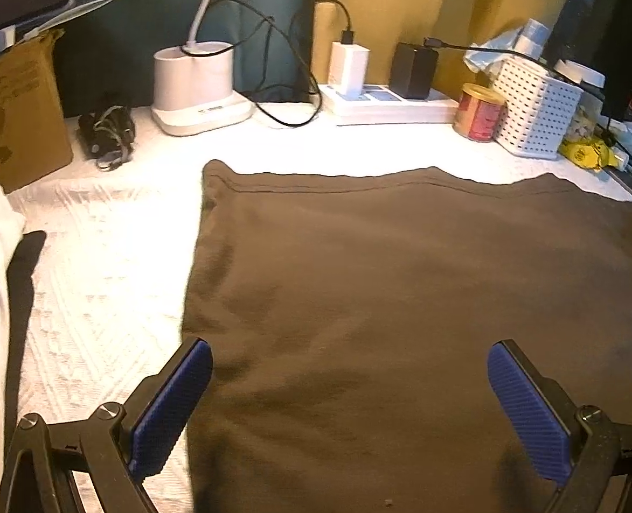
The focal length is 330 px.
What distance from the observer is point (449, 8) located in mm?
309

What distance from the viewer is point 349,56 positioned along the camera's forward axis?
30.7cm

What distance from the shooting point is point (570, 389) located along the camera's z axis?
0.460 ft

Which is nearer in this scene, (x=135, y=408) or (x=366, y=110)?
(x=135, y=408)

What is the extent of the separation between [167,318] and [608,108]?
678 mm

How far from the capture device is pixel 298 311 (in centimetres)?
16.6

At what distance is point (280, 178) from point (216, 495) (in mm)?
212

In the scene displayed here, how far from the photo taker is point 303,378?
0.468 ft

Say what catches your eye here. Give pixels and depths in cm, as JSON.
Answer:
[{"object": "power strip", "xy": [391, 108], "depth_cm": 34.3}, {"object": "white textured cover", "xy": [106, 269], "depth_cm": 17.6}, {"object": "red can", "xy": [480, 112], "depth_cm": 33.3}, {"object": "white basket", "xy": [537, 113], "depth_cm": 30.2}, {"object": "brown garment", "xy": [408, 302], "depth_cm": 17.8}]

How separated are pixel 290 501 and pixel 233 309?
0.320ft

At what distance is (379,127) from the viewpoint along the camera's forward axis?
346mm

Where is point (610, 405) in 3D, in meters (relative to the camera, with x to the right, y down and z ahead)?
(0.180, 0.097, 0.129)

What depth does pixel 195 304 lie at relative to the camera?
165mm

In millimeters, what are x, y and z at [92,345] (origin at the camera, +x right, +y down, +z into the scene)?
(-120, 47, 142)

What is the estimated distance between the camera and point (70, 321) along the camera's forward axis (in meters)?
0.148

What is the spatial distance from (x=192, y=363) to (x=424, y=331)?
11.9 cm

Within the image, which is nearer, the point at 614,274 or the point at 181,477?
the point at 181,477

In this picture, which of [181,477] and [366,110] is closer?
[181,477]
